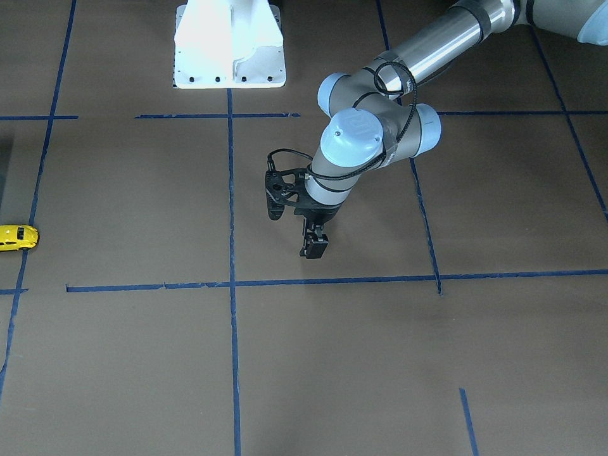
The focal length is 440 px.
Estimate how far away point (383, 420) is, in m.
0.749
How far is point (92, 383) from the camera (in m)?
0.753
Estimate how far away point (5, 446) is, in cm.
70.7
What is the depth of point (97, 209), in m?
0.887
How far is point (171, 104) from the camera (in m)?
1.008
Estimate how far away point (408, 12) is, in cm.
115.8
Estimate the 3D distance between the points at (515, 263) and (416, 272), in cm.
20.8
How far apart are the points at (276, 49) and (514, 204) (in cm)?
64.8
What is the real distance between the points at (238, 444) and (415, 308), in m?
0.405
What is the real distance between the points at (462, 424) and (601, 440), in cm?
24.1
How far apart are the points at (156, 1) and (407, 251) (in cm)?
88.6
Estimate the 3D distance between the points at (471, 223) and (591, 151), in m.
0.376
